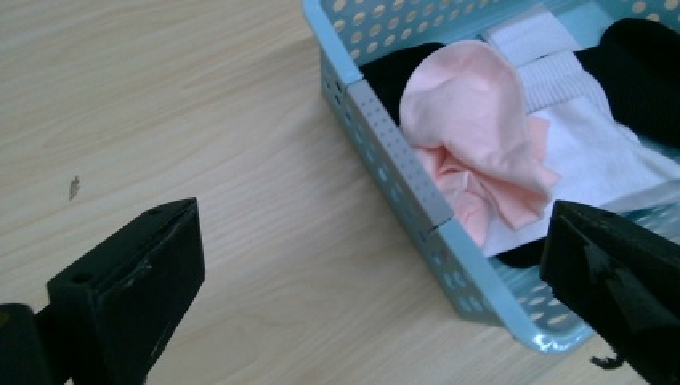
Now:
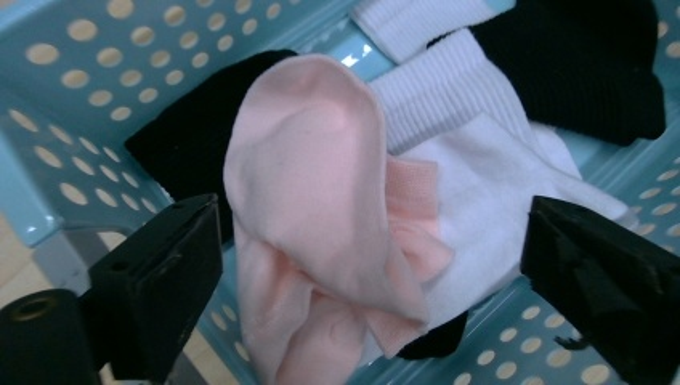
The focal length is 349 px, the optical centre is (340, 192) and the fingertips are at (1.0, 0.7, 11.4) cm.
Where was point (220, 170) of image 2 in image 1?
[397, 106]
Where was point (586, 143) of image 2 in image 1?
[653, 144]
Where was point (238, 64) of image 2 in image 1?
[409, 48]
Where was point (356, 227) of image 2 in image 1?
[501, 139]
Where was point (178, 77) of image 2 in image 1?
[373, 48]
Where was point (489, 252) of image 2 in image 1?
[580, 194]
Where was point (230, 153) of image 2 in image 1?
[404, 96]
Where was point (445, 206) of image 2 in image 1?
[549, 156]
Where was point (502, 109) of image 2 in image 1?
[594, 100]
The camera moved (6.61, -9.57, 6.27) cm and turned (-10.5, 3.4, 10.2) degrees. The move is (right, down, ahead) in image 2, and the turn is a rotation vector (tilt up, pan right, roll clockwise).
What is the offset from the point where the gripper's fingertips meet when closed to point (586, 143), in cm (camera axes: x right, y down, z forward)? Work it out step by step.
Same point in image 1: (653, 144)
Lens distortion: small
With the camera's turn undone = (653, 144) rotated by (10.5, -3.4, -10.2) degrees = (615, 26)
Disparity in y = 26 − 143 = -117 px
Pixels from centre = 26 − 192 = -166 px
Depth = (focal length × move down − pixels from centre × move ahead) ÷ disparity = (349 × (-9.57) − (-166) × 6.27) ÷ (-117) = (-3339.93 − (-1040.82)) ÷ (-117) = -2299.11 ÷ (-117) = 19.7 cm
Right of the camera = (x − centre x) × depth ÷ focal length = (586 − 340) × 19.7 ÷ 349 = 13.9 cm
Down from the camera = (y − centre y) × depth ÷ focal length = (143 − 192) × 19.7 ÷ 349 = -2.8 cm
Offset = (right, down, depth) − fingertips = (13.9, -2.8, 19.7) − (1.0, 0.7, 11.4) = (12.9, -3.5, 8.3) cm
Between the fingers? no
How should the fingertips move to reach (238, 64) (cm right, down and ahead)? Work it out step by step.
Same point in image 1: (409, 48)
Lens distortion: small
With the camera's turn undone = (409, 48) rotated by (10.5, -3.4, -10.2) degrees = (359, -42)
Disparity in x = 359 − 238 = 121 px
Pixels from centre = 359 − 340 = 19 px
Depth = (focal length × move right − pixels from centre × move ahead) ÷ disparity = (349 × 6.61 − 19 × 6.27) ÷ 121 = (2306.89 − 119.13) ÷ 121 = 2187.76 ÷ 121 = 18.1 cm
Right of the camera = (x − centre x) × depth ÷ focal length = (238 − 340) × 18.1 ÷ 349 = -5.3 cm
Down from the camera = (y − centre y) × depth ÷ focal length = (64 − 192) × 18.1 ÷ 349 = -6.6 cm
Offset = (right, down, depth) − fingertips = (-5.3, -6.6, 18.1) − (1.0, 0.7, 11.4) = (-6.3, -7.3, 6.7) cm
Between the fingers? no
